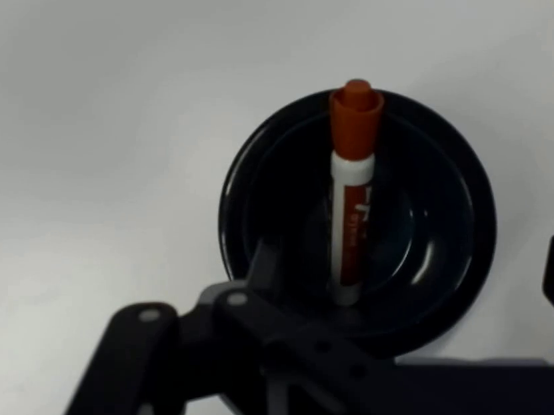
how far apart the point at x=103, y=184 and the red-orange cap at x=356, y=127 roughly 166 mm
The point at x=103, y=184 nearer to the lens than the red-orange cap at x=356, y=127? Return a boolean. False
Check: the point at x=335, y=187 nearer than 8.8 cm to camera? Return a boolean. False
